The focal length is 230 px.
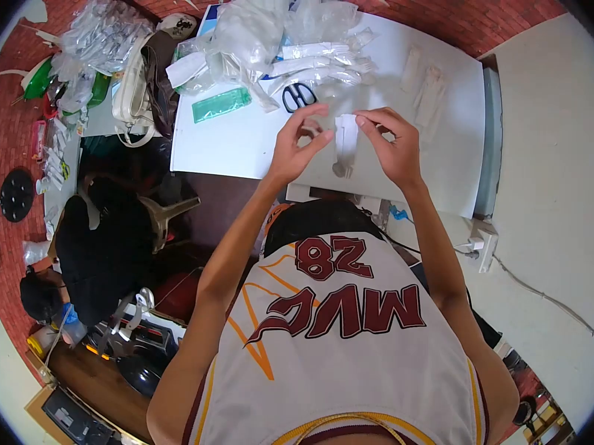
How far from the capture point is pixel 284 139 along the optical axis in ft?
1.189

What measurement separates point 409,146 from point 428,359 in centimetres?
27.1

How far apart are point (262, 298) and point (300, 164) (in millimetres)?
212

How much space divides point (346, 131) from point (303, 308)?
0.282 meters

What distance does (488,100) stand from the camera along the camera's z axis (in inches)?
18.85

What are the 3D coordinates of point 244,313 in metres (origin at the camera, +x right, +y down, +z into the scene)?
(-0.066, 0.115, 0.266)

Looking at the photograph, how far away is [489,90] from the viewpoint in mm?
467

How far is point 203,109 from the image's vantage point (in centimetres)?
52.6

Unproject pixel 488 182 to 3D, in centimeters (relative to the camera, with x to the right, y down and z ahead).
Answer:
(64.2, -13.4, 55.5)

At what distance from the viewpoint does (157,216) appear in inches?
39.82

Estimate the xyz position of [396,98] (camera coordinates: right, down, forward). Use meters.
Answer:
(0.269, -0.333, 0.506)

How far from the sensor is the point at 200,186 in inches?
55.09

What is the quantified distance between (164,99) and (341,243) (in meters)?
0.654

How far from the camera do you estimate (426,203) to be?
1.052 ft

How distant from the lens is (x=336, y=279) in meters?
0.304

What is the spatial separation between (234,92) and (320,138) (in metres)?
0.339

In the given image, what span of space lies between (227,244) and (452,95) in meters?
0.754

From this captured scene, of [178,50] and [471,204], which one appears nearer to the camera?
[178,50]

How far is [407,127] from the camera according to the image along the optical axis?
29.0cm
